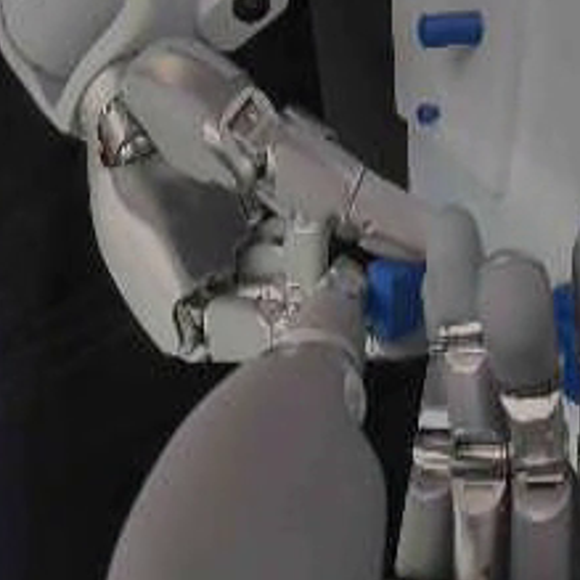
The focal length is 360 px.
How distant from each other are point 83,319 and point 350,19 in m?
1.163

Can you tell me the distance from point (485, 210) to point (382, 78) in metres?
0.190

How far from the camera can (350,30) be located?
40.8 centimetres

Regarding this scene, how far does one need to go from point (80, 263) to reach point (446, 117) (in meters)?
1.461

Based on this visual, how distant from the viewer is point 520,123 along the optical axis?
0.174 meters

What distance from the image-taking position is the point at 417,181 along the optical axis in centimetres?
34.7

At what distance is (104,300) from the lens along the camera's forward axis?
121.2 cm

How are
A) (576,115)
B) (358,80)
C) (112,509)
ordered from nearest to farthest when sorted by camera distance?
1. (576,115)
2. (358,80)
3. (112,509)

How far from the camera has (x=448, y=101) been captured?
8.78 inches

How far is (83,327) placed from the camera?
3.830 feet

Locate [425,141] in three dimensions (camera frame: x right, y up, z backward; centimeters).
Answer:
(11.4, 11.0, -30.3)

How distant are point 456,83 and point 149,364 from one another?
92.4cm

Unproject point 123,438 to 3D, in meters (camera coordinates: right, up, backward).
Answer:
(-0.425, -0.267, -0.834)

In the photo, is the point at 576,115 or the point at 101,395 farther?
the point at 101,395

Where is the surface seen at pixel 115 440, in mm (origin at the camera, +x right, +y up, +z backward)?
(-451, -274, -838)

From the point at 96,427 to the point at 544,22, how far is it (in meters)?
1.054

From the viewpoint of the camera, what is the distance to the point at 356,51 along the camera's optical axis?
41.3 cm

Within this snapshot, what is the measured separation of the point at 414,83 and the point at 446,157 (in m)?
0.055

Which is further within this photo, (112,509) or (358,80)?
(112,509)

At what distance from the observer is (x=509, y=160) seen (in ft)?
0.625

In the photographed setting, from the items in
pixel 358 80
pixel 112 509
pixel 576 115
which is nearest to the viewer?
pixel 576 115

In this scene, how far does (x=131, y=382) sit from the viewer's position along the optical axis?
937mm
